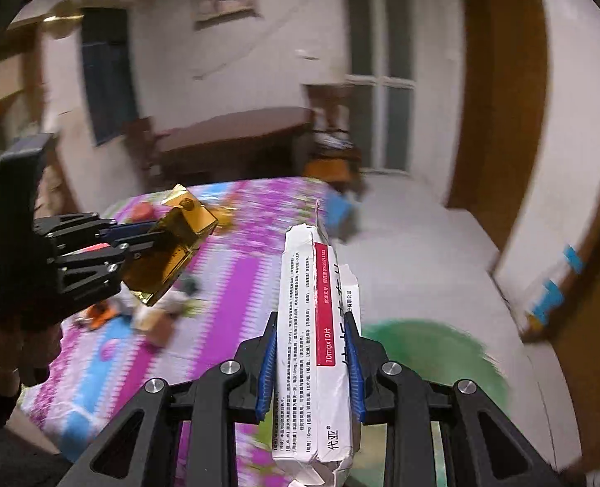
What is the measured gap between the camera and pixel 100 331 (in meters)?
0.343

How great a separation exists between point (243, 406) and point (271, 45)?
8.291 ft

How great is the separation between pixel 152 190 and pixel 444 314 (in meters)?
2.441

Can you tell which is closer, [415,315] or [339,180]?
[415,315]

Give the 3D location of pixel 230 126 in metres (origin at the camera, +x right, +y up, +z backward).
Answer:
(-0.482, 0.800, -1.570)

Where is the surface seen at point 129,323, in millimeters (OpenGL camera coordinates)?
(-303, -136, -360)

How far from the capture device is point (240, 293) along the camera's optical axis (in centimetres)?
40.5

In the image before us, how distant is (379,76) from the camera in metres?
1.938

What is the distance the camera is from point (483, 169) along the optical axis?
1558 mm

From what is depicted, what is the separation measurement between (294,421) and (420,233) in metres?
1.861

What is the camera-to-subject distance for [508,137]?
1.177 meters

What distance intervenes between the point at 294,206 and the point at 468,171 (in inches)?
72.45

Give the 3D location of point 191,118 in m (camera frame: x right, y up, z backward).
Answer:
(-1.117, 1.281, -2.208)

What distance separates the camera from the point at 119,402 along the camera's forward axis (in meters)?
0.240

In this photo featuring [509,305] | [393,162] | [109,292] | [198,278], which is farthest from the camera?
[393,162]

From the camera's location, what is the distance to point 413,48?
167.5cm

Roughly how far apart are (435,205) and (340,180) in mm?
1139

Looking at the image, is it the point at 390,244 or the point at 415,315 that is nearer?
the point at 415,315

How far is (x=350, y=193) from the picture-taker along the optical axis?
7.383 feet

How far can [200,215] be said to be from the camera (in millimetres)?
224

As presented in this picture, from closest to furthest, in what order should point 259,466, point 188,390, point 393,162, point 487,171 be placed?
point 188,390 < point 259,466 < point 487,171 < point 393,162

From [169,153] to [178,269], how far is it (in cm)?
138.4

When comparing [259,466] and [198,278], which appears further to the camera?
[198,278]
